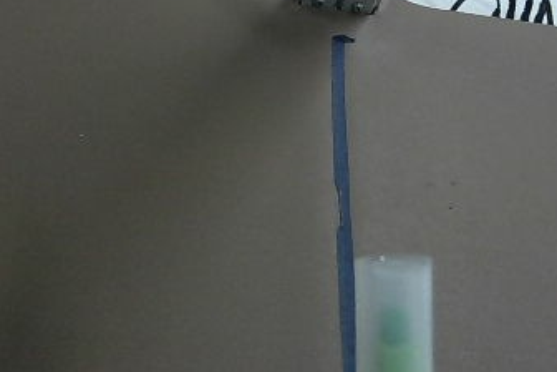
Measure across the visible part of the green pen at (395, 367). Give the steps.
True size ≈ 1.6 cm
Edges: (357, 367), (433, 367)
Size in the image = 433 - 357 = 76 px
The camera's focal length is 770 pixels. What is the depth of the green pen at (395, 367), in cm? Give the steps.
Depth = focal length * true size / size in the image = 770 * 1.6 / 76 = 16.2 cm
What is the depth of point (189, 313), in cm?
42.3
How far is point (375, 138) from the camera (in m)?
0.546
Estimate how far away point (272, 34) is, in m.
0.602
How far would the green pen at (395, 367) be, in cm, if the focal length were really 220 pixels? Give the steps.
Depth = focal length * true size / size in the image = 220 * 1.6 / 76 = 4.6 cm
